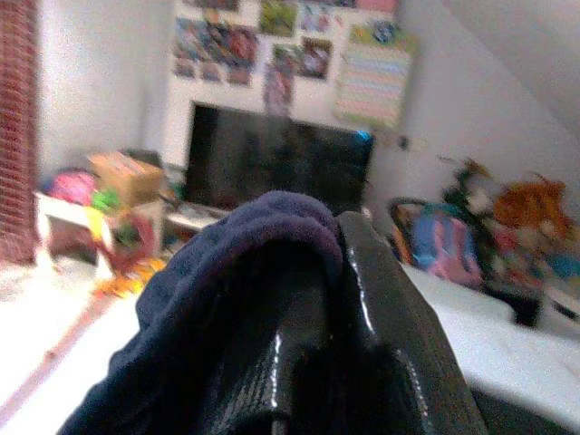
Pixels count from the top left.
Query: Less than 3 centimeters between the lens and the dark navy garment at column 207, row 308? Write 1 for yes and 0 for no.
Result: 0
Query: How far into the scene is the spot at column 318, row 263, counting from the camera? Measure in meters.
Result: 0.069
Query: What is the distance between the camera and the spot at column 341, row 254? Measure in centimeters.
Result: 7.4
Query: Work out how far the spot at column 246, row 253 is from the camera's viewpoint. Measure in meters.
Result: 0.070
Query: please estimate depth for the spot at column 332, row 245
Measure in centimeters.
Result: 7.2
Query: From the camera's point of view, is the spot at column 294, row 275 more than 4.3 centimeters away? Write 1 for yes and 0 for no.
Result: 1
